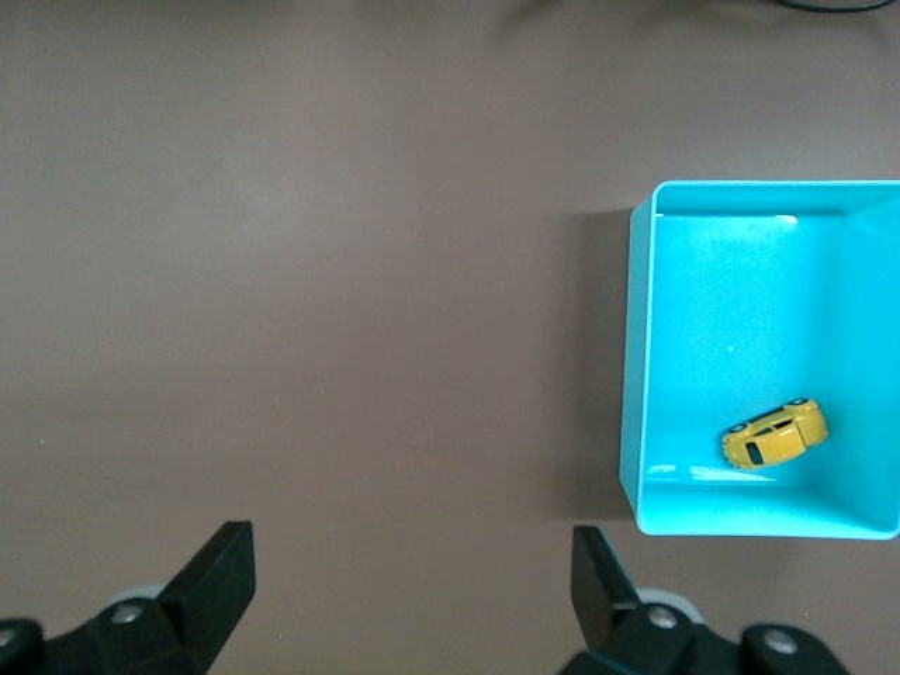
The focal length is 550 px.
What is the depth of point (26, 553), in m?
0.639
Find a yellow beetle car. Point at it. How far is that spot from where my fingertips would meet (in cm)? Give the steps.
Where the fingertips would meet: at (417, 537), depth ≈ 16.4 cm
Yellow beetle car: at (776, 436), depth ≈ 55.1 cm
Ahead = object depth − fingertip depth = 55.1 − 16.4 = 38.7 cm
Right of the fingertips ≈ 34.1 cm
Down from the fingertips ≈ 3.9 cm
Straight-line distance = √(ahead² + right² + down²) = √(38.7² + 34.1² + 3.9²) = 51.7 cm
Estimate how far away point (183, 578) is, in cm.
11.9
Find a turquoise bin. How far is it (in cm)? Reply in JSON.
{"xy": [764, 284], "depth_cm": 57.0}
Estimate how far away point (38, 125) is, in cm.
58.6
